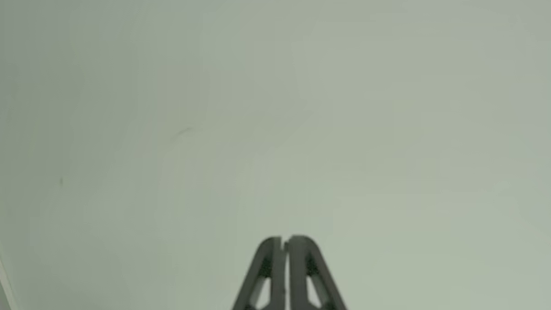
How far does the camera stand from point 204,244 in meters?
0.645

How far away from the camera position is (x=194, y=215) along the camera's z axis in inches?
24.74

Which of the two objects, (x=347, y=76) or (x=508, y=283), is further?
(x=508, y=283)

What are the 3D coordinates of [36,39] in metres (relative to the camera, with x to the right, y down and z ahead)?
(-0.284, -0.136, 0.544)

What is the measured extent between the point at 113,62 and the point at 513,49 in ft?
1.565

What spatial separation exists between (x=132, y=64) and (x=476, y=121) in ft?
1.421

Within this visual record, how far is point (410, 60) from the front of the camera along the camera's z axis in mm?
547

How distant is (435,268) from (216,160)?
364 millimetres

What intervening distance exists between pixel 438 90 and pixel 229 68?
0.258 m

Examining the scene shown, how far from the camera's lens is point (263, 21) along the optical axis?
0.534 meters

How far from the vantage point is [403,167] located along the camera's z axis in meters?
0.597

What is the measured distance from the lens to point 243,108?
0.571m

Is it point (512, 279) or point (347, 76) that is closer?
point (347, 76)

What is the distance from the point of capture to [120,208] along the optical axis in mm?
626

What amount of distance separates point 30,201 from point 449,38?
1.950ft

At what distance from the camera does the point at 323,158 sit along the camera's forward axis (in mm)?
594

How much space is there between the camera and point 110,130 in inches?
23.03

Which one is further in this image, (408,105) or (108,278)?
(108,278)

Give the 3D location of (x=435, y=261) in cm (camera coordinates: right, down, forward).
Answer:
(23.9, 15.9, 64.9)

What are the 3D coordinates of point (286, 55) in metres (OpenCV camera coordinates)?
(0.013, -0.116, 0.547)

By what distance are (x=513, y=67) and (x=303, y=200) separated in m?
0.307
